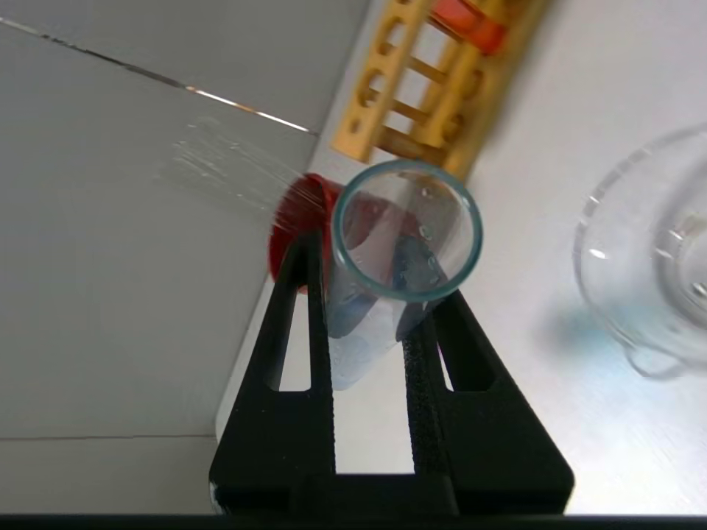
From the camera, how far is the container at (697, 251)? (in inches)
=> 8 inches
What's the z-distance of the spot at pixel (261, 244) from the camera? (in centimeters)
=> 54 centimeters
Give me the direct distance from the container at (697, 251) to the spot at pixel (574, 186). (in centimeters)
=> 7 centimeters
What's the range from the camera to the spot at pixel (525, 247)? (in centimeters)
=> 28 centimeters
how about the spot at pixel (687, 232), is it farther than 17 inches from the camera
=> nope
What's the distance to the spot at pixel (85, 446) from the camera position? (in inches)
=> 21 inches
